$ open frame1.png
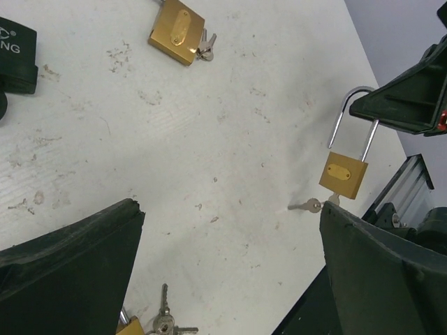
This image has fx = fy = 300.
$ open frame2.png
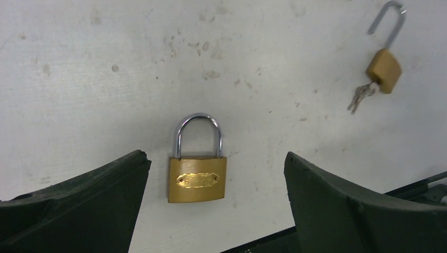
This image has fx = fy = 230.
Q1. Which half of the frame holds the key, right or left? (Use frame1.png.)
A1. right

